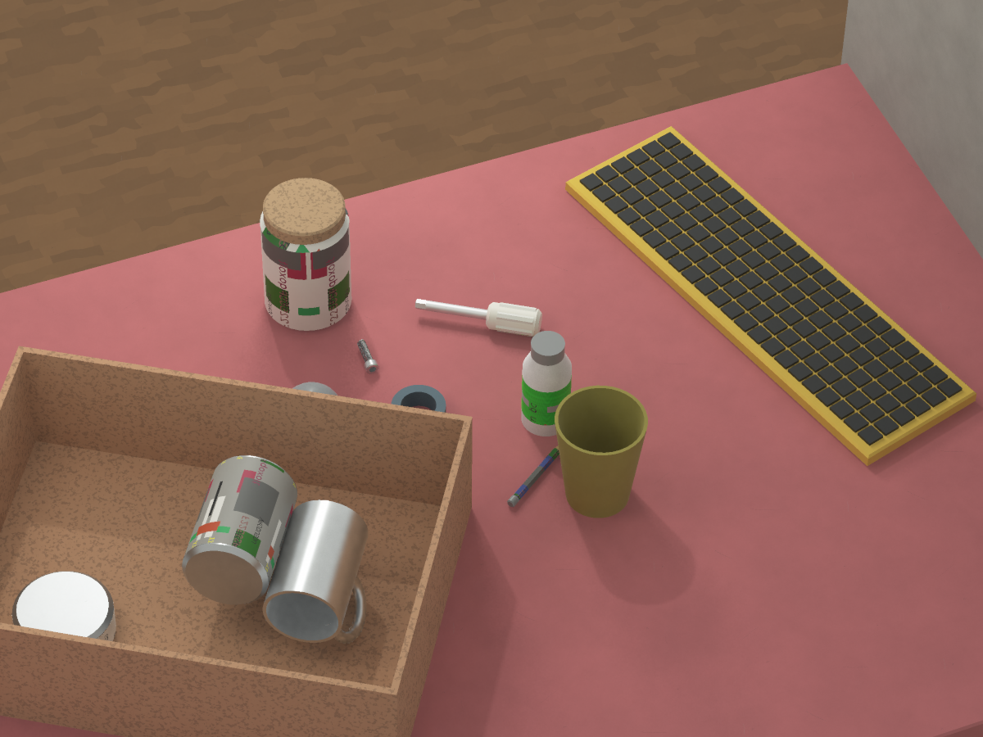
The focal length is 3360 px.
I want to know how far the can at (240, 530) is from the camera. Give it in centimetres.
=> 277 centimeters
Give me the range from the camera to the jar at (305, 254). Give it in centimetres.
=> 300 centimeters
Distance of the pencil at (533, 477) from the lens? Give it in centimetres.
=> 295 centimeters
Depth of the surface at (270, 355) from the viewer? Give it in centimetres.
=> 306 centimeters
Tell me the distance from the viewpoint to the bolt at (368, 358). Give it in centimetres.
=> 305 centimeters
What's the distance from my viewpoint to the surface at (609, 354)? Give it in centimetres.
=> 306 centimeters
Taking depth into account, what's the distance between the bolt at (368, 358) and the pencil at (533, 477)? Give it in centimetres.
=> 20 centimeters
